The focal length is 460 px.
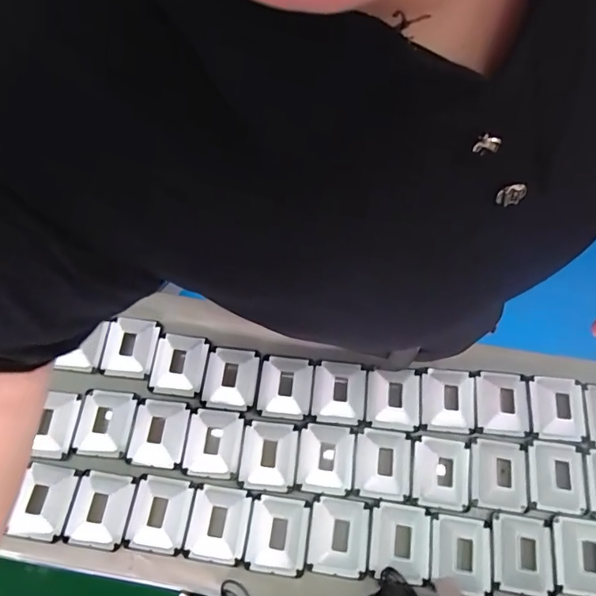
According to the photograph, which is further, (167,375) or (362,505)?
(167,375)

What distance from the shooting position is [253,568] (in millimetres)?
510

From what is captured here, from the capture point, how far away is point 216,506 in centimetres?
52.8

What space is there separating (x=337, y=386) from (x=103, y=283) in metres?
0.366

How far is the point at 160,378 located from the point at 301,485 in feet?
0.736

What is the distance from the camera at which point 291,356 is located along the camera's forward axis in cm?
60.8

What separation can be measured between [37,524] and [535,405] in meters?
0.609

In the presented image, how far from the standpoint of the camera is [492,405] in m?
0.569

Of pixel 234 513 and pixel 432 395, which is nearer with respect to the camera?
pixel 234 513

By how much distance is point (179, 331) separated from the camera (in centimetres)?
63.1

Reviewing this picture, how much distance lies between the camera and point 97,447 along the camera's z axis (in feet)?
1.852

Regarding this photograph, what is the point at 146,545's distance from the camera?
52.3cm

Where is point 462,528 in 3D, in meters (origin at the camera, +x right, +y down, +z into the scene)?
(0.188, 0.263, 0.523)

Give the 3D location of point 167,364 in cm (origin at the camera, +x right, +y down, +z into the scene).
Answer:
(-17.3, 8.9, 60.7)

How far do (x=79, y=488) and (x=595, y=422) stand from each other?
63.8 centimetres

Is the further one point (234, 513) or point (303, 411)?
point (303, 411)

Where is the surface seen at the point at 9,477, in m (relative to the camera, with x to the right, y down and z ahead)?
(-0.219, 0.136, 0.347)

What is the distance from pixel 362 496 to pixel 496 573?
6.47 inches

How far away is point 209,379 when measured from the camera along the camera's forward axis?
0.599m

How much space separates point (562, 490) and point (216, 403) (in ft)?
1.407

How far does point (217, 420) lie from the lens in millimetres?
574
